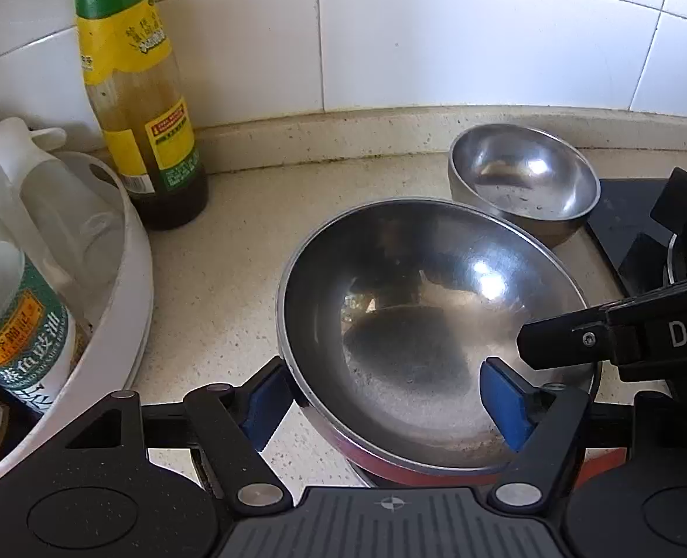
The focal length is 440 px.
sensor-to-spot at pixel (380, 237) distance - 17.1 centimetres
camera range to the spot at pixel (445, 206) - 17.6 centimetres
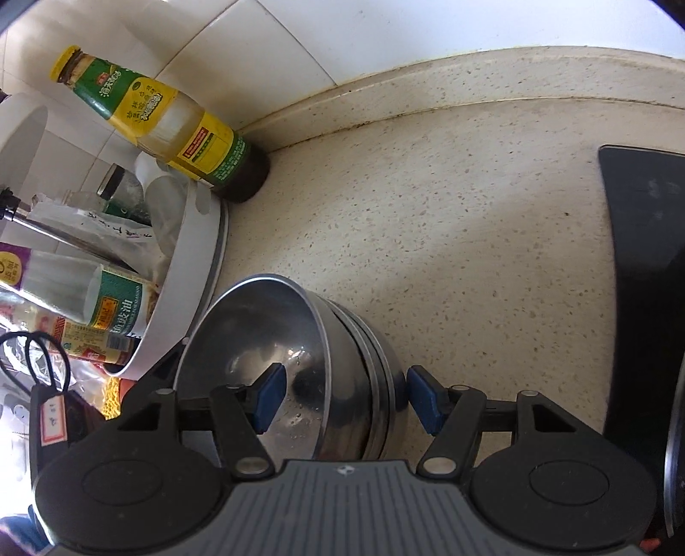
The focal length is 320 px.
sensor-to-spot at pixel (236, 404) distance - 8.2 centimetres
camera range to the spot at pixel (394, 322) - 20.3 centimetres
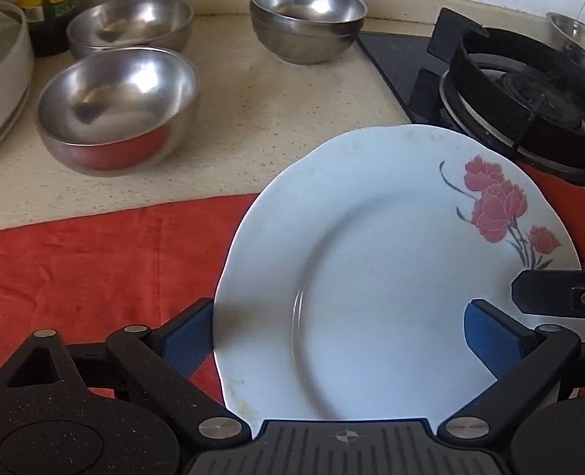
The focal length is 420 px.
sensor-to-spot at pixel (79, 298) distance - 21.5 centimetres
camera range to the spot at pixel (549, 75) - 40.8 centimetres
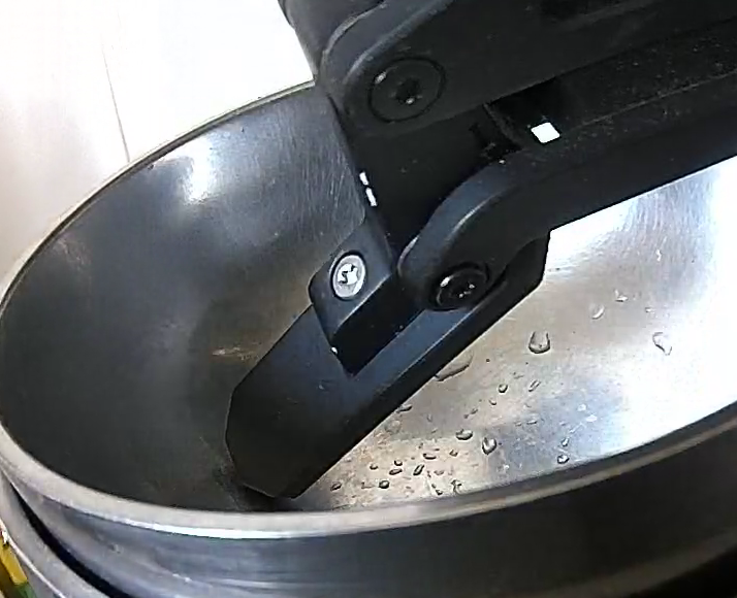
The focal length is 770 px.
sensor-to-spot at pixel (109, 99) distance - 55.0 centimetres
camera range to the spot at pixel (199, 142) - 15.2 centimetres
